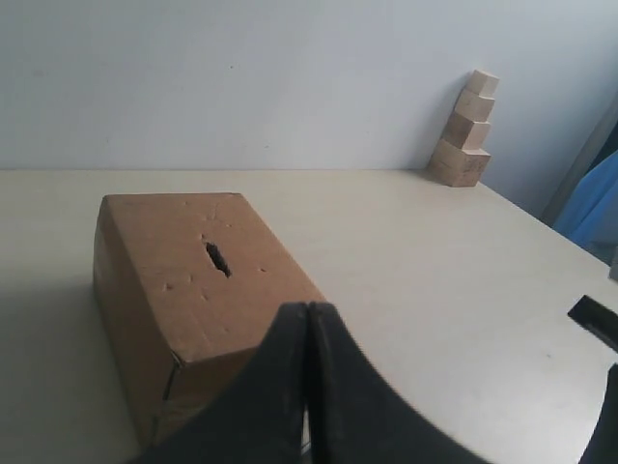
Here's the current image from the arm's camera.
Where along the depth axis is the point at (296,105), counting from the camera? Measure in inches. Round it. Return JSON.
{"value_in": 30}

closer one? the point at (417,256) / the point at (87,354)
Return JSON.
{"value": "point at (87,354)"}

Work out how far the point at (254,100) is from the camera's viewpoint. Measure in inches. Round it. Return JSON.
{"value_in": 28}

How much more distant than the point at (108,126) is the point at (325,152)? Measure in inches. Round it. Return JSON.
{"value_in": 9}

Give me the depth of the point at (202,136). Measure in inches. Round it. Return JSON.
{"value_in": 28}

